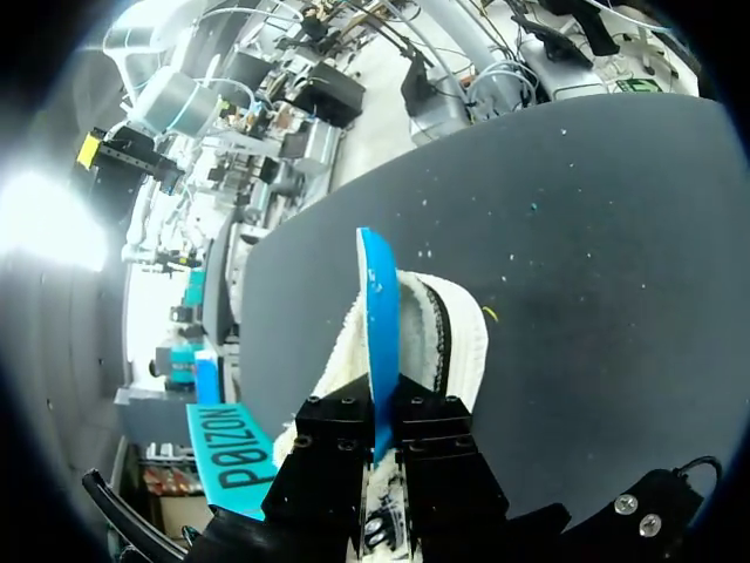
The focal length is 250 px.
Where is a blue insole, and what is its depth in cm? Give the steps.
Pixel: (377, 317)
Opposite edges: (368, 345), (400, 343)
Size in pixels = √((400 − 368)² + (345 − 343)²) = 32 px
Real size ≈ 1.2 cm
Depth = focal length × real size / size in pixels = 250 × 1.2 / 32 = 9.4 cm
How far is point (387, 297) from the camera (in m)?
0.09
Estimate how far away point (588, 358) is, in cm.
9.5
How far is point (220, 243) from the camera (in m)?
1.22
